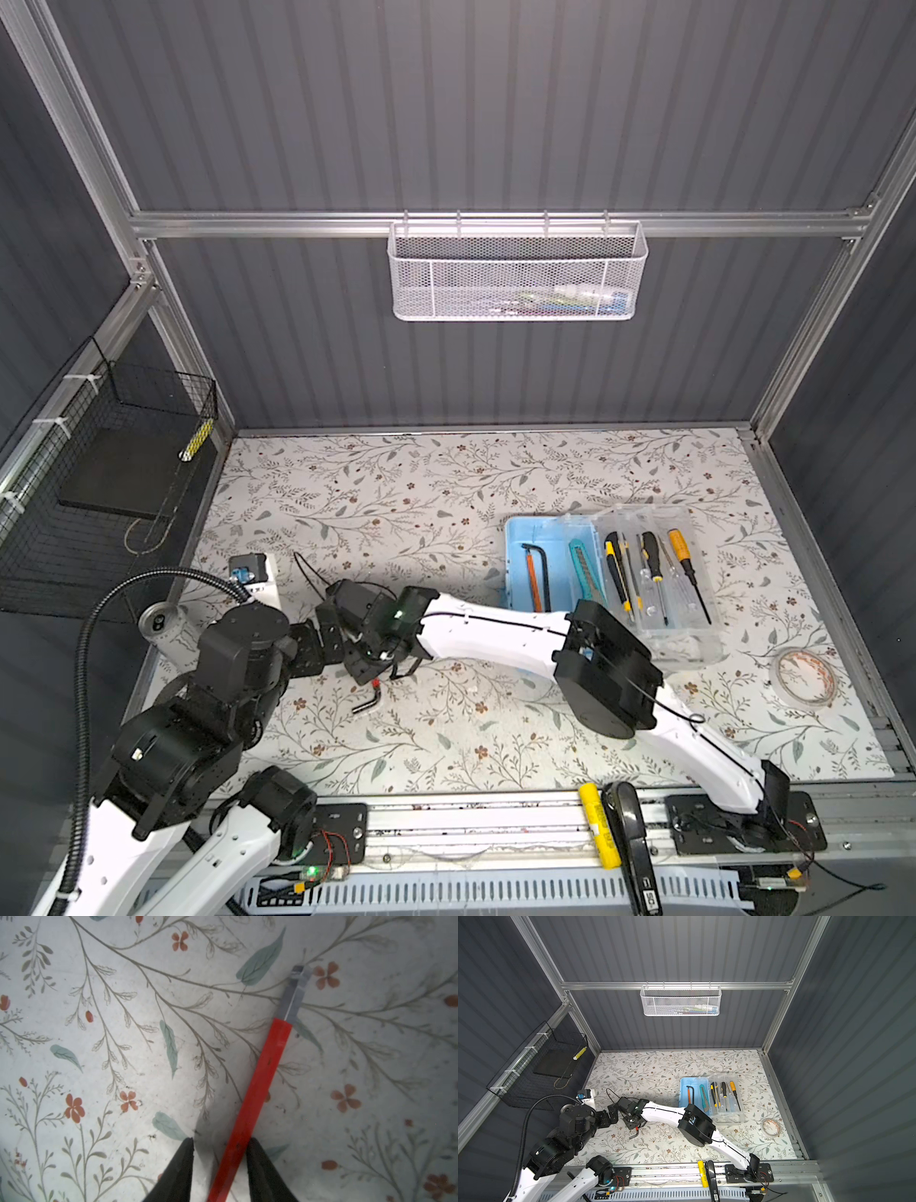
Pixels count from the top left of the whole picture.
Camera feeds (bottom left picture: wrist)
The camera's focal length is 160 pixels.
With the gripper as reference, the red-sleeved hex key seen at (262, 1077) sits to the right.
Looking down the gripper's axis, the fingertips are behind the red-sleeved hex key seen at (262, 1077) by 1.3 cm.
